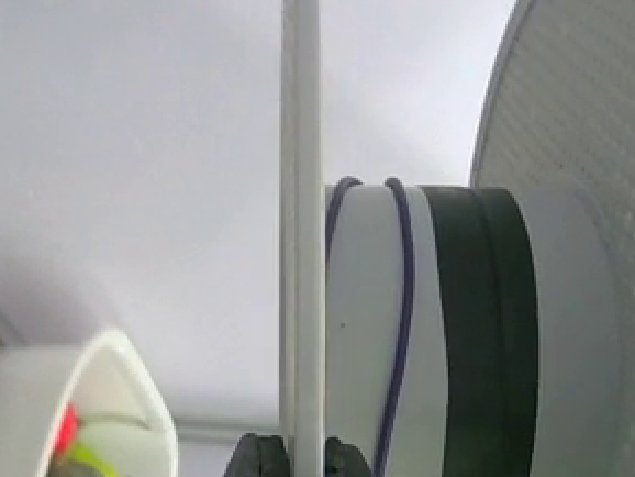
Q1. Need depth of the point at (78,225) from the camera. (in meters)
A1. 0.761 meters

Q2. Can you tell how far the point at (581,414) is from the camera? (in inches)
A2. 6.6 inches

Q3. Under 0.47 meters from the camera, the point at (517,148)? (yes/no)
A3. Yes

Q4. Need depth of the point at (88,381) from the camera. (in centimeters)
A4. 86.5 centimeters

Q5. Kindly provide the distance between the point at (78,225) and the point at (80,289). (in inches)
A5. 4.5 inches

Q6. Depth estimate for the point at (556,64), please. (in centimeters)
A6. 20.8 centimeters

